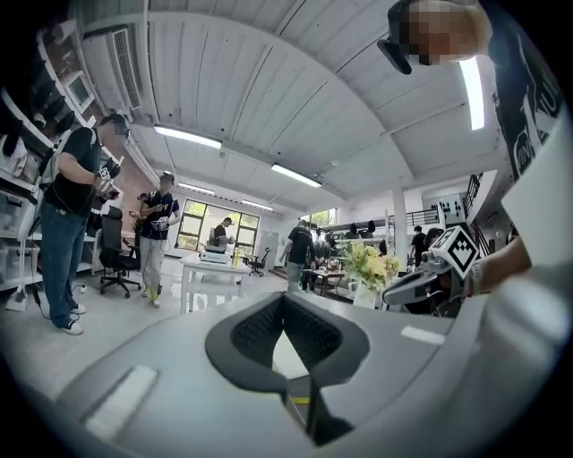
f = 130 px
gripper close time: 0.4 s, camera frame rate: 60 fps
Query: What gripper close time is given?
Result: 0.4 s
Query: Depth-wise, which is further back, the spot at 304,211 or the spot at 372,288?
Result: The spot at 304,211
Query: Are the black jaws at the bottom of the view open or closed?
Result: Open
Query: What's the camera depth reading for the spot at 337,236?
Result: Around 3.73 m
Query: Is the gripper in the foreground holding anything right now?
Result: No, nothing
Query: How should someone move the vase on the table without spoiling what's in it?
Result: Keep it upright and lift it gently
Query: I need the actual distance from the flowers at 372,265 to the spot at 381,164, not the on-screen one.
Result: Around 3.13 m
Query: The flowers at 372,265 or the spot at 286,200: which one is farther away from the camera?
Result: The spot at 286,200
